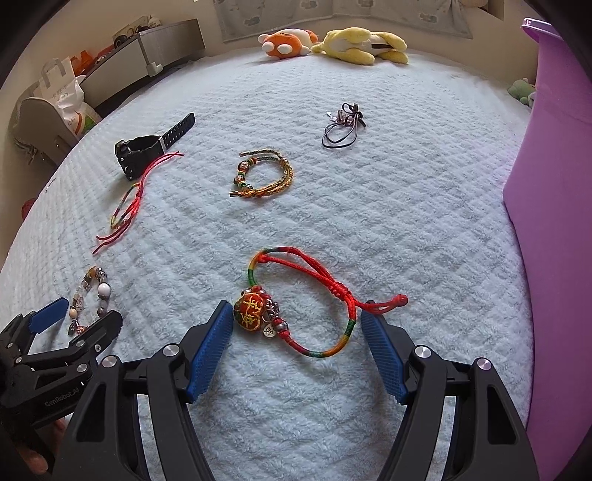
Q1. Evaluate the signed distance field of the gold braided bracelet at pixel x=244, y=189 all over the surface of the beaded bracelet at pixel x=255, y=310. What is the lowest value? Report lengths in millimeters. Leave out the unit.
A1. 48

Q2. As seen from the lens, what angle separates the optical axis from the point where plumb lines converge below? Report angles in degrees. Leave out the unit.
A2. 34

